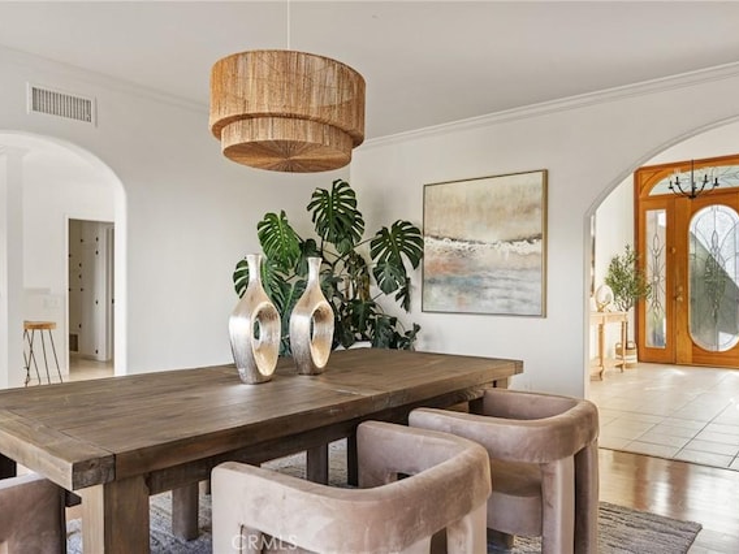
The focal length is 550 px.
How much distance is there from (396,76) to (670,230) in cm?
584

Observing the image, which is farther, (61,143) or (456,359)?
(61,143)

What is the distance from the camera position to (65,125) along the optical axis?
359 cm

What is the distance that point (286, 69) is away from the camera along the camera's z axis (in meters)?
1.92

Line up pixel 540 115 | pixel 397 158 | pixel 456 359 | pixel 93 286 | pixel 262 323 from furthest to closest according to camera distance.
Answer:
pixel 93 286
pixel 397 158
pixel 540 115
pixel 456 359
pixel 262 323

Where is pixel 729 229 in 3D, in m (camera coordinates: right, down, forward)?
(4.81, -0.63, 7.29)

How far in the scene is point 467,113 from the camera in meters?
4.51

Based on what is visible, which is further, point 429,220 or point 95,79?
point 429,220

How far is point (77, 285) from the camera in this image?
864 cm

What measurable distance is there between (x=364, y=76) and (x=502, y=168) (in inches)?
58.7

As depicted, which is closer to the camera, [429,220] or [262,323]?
[262,323]

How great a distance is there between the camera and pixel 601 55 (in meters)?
3.32

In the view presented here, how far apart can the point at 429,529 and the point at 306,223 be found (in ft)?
13.9

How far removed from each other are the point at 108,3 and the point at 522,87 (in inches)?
103

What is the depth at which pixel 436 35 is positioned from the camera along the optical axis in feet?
10.1

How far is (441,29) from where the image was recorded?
298cm

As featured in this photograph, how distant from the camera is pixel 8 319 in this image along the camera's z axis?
5114mm

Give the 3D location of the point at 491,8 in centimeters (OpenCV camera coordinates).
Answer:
(61, -134, 276)

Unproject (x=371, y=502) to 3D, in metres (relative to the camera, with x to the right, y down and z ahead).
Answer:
(0.00, 0.47, 1.16)

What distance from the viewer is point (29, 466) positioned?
4.43 feet

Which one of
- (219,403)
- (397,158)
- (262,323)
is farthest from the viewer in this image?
(397,158)

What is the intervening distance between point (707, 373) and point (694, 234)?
6.40 ft

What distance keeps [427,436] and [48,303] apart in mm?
6793
